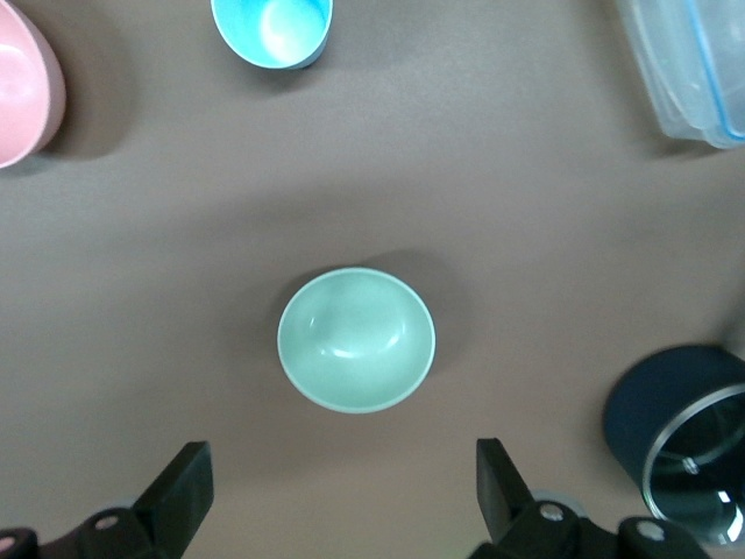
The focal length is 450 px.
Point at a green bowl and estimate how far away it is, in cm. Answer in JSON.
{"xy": [355, 337], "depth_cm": 43.8}
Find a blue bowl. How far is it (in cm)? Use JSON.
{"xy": [275, 34], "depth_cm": 35.6}
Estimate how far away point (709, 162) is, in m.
0.389
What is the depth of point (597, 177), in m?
0.393
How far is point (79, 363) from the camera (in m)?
0.445
